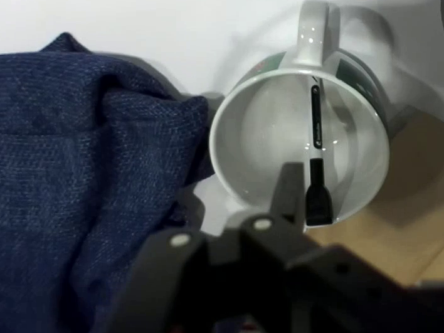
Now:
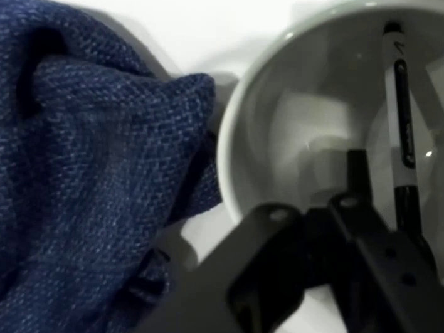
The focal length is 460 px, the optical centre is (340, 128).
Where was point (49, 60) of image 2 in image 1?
[111, 91]
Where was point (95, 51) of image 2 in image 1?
[137, 85]
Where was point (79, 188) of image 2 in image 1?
[130, 165]
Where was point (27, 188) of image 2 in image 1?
[102, 166]
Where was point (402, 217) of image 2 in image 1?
[314, 175]
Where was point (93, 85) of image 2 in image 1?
[138, 106]
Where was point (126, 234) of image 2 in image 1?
[161, 191]
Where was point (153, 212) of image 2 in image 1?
[176, 178]
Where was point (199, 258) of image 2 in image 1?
[204, 208]
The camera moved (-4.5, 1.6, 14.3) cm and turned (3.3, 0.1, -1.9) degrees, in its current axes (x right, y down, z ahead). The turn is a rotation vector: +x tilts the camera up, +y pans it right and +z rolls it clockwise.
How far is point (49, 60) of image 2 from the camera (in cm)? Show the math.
Same point in image 1: (111, 91)
Lens distortion: small
Without the rotation = (111, 91) rotated by (-3.3, -0.1, 1.9) degrees = (112, 110)
Disparity in x = 112 - 49 = 63 px
Pixels from centre = 112 - 340 = -228 px
Depth = (focal length * move right - pixels from centre * move ahead) / disparity = (460 * (-4.5) - (-228) * 14.3) / 63 = (-2070 - (-3260.4)) / 63 = 1190.4 / 63 = 18.9 cm
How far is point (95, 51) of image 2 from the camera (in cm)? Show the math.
Same point in image 1: (137, 85)
Lens distortion: small
Without the rotation = (137, 85) rotated by (-3.3, -0.1, 1.9) degrees = (138, 105)
Disparity in y = 105 - 51 = 54 px
Pixels from centre = 105 - 128 = -23 px
Depth = (focal length * move down - pixels from centre * move ahead) / disparity = (460 * 1.6 - (-23) * 14.3) / 54 = (736 - (-328.9)) / 54 = 1064.9 / 54 = 19.7 cm
